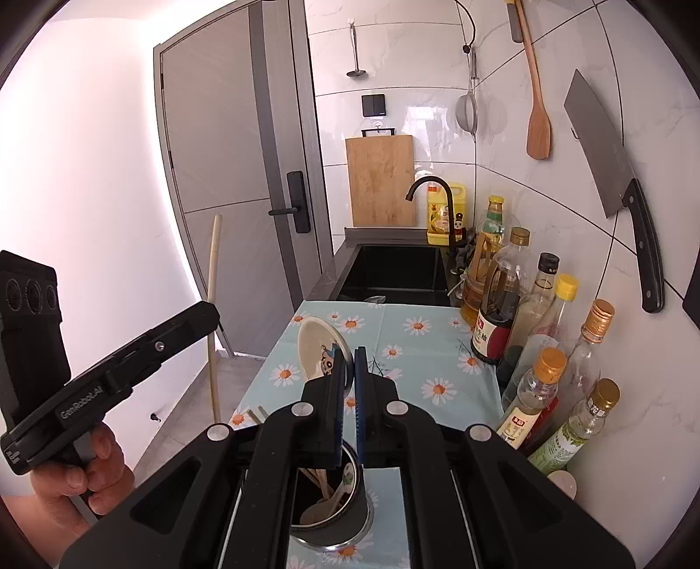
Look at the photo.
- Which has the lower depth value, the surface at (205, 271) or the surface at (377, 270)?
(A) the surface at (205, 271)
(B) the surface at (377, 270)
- B
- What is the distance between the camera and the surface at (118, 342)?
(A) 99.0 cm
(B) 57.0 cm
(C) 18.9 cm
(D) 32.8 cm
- A
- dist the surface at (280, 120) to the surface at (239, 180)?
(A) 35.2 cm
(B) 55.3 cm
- A
